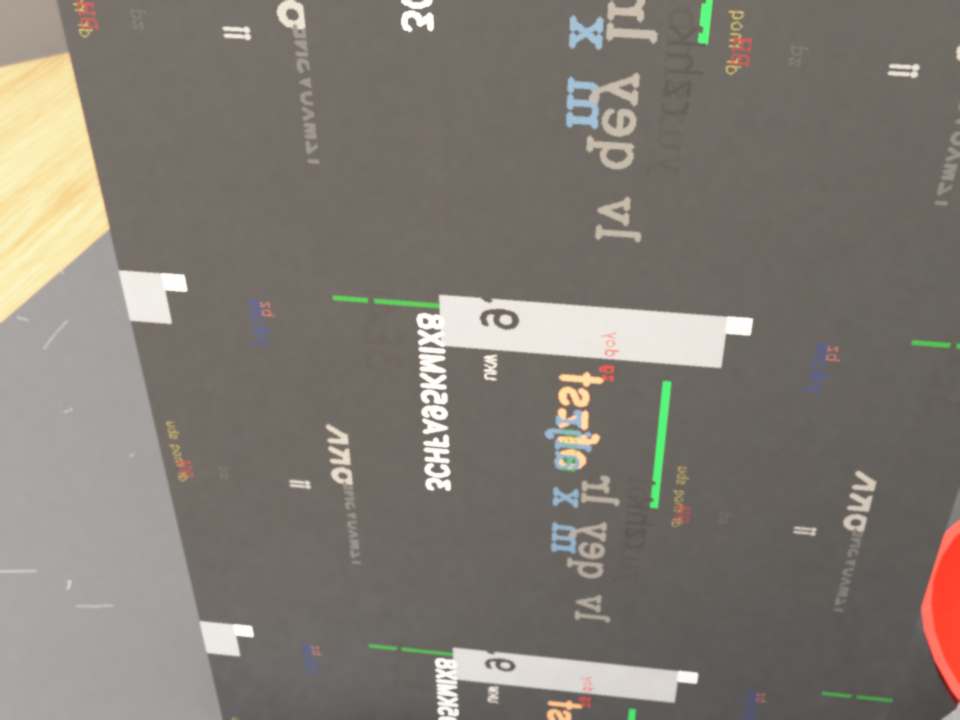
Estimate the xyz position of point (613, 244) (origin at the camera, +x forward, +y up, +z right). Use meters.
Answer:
(0.292, 0.024, 0.028)

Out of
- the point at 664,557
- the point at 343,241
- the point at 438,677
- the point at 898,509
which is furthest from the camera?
the point at 438,677

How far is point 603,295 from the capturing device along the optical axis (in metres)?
0.301

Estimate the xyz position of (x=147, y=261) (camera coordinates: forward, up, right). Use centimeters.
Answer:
(31.2, 2.2, -7.5)

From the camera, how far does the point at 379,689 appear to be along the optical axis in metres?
0.409

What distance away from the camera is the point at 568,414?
326 mm

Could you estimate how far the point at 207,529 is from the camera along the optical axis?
371 mm

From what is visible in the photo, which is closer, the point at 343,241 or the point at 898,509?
the point at 343,241

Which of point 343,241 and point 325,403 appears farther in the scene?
point 325,403

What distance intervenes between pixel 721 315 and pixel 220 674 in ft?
0.666

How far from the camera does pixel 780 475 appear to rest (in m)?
0.329

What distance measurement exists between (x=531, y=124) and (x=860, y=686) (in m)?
0.195

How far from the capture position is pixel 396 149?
28.3 cm

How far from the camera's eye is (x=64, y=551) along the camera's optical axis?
0.497 metres

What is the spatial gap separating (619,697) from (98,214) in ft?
6.737

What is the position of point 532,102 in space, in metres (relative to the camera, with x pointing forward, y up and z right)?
(0.272, 0.051, 0.010)

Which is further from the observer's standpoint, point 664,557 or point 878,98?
point 664,557

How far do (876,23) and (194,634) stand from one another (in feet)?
1.036

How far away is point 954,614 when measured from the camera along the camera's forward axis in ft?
1.467

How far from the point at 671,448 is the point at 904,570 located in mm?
70

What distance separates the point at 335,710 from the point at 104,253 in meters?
0.293

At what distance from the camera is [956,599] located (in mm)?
450

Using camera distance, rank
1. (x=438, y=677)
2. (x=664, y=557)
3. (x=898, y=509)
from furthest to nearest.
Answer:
1. (x=438, y=677)
2. (x=664, y=557)
3. (x=898, y=509)
